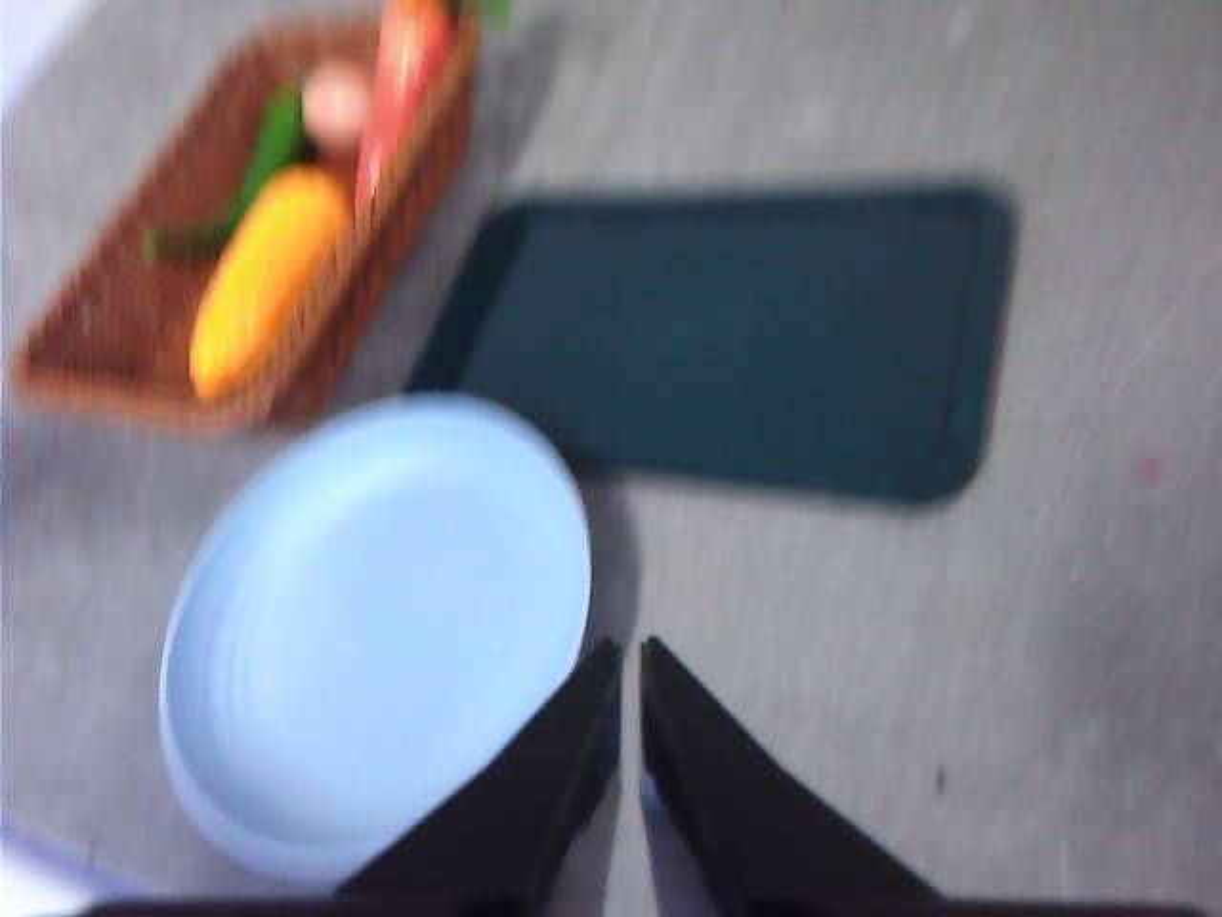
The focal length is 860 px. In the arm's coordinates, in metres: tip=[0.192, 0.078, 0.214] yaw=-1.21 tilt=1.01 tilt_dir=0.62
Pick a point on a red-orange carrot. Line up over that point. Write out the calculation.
Red-orange carrot: at (405, 77)
Spot straight below the gripper: (856, 869)
Offset right in the image ≈ -0.165 m
Offset up in the image ≈ 0.375 m
Image right, in the arm's axes = (cos(yaw), sin(yaw)) = (cos(-1.21), sin(-1.21)) = (0.353, -0.936)
Image up, in the arm's axes = (-sin(yaw), cos(yaw)) = (0.936, 0.353)
Move = offset right × image right + offset up × image up = -0.165 × (0.353, -0.936) + 0.375 × (0.936, 0.353) = (0.293, 0.287) m
Target = tip + move = (0.192, 0.078) + (0.293, 0.287) = (0.485, 0.365) m
Length of the move = √(0.293² + 0.287²) = 0.410 m
Lined up before moving (within 0.02 m)? 0.410 ≥ 0.02, so no
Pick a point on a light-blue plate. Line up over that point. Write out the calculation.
Light-blue plate: at (373, 621)
Spot straight below the gripper: (856, 869)
Offset right in the image ≈ -0.191 m
Offset up in the image ≈ 0.106 m
Image right, in the arm's axes = (cos(yaw), sin(yaw)) = (cos(-1.21), sin(-1.21)) = (0.353, -0.936)
Image up, in the arm's axes = (-sin(yaw), cos(yaw)) = (0.936, 0.353)
Move = offset right × image right + offset up × image up = -0.191 × (0.353, -0.936) + 0.106 × (0.936, 0.353) = (0.032, 0.216) m
Target = tip + move = (0.192, 0.078) + (0.032, 0.216) = (0.224, 0.294) m
Length of the move = √(0.032² + 0.216²) = 0.218 m
Lined up before moving (within 0.02 m)? 0.218 ≥ 0.02, so no
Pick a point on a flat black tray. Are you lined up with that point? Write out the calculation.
Flat black tray: at (745, 335)
Spot straight below the gripper: (856, 869)
Offset right in the image ≈ -0.015 m
Offset up in the image ≈ 0.211 m
Image right, in the arm's axes = (cos(yaw), sin(yaw)) = (cos(-1.21), sin(-1.21)) = (0.353, -0.936)
Image up, in the arm's axes = (-sin(yaw), cos(yaw)) = (0.936, 0.353)
Move = offset right × image right + offset up × image up = -0.015 × (0.353, -0.936) + 0.211 × (0.936, 0.353) = (0.192, 0.089) m
Target = tip + move = (0.192, 0.078) + (0.192, 0.089) = (0.384, 0.167) m
Length of the move = √(0.192² + 0.089²) = 0.212 m
Lined up (within 0.02 m)? 0.212 ≥ 0.02, so no
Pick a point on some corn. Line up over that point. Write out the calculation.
Corn: at (264, 281)
Spot straight below the gripper: (856, 869)
Offset right in the image ≈ -0.235 m
Offset up in the image ≈ 0.262 m
Image right, in the arm's axes = (cos(yaw), sin(yaw)) = (cos(-1.21), sin(-1.21)) = (0.353, -0.936)
Image up, in the arm's axes = (-sin(yaw), cos(yaw)) = (0.936, 0.353)
Move = offset right × image right + offset up × image up = -0.235 × (0.353, -0.936) + 0.262 × (0.936, 0.353) = (0.162, 0.312) m
Target = tip + move = (0.192, 0.078) + (0.162, 0.312) = (0.354, 0.390) m
Length of the move = √(0.162² + 0.312²) = 0.352 m
Lined up before moving (within 0.02 m)? 0.352 ≥ 0.02, so no
